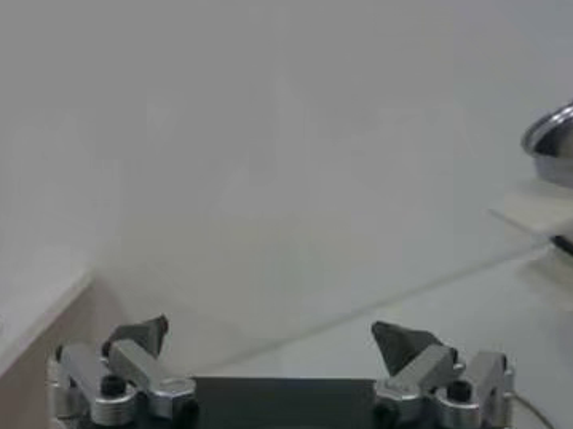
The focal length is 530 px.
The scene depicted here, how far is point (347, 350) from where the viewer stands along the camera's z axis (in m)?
0.676

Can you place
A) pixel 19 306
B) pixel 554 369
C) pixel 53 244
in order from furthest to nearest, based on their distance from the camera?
1. pixel 53 244
2. pixel 19 306
3. pixel 554 369

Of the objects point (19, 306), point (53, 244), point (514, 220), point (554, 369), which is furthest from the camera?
point (53, 244)

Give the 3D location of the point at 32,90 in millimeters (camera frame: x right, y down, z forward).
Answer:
(-342, -167, 682)

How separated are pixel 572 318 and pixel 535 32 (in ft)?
1.152

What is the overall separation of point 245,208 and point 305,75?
193mm

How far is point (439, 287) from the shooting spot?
2.439ft

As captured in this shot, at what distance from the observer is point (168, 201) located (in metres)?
0.717

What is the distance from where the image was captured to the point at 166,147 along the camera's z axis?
0.701m

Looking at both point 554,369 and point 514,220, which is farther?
point 554,369

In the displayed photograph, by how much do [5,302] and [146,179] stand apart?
0.877 feet

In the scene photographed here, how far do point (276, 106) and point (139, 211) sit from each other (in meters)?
0.237

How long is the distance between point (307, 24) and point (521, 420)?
494 mm

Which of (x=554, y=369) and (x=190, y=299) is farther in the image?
(x=190, y=299)

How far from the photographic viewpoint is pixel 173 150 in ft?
2.302

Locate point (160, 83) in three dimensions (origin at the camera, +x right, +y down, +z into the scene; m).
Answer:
(-0.167, -0.172, 0.682)

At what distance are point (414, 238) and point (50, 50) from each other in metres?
0.548

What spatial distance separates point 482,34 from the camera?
0.673m

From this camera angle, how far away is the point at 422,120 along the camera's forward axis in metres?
0.696

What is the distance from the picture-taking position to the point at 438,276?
743 millimetres

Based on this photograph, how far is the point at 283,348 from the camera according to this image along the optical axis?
747 millimetres

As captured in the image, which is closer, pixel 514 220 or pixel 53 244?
pixel 514 220

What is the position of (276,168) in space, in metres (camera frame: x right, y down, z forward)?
(-0.014, -0.062, 0.709)
